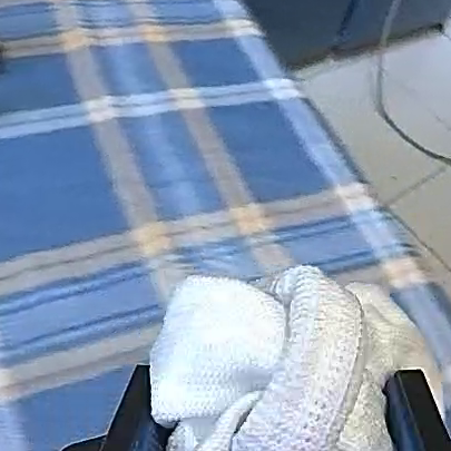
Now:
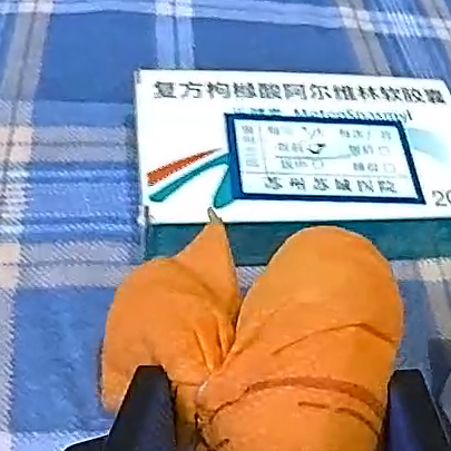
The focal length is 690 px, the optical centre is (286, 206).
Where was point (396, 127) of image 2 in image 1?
out of view
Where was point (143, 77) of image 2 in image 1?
out of view
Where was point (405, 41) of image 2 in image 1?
out of view
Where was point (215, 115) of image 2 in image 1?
out of view
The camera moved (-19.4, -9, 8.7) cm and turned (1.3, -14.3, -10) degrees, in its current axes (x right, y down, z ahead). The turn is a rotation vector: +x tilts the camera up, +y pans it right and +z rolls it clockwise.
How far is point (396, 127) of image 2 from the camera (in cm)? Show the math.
In image 1: out of view, so can't triangulate
Depth by eye ≈ 18.1 cm
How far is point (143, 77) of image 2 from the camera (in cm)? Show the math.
In image 1: out of view, so can't triangulate
Depth by eye ≈ 17.3 cm
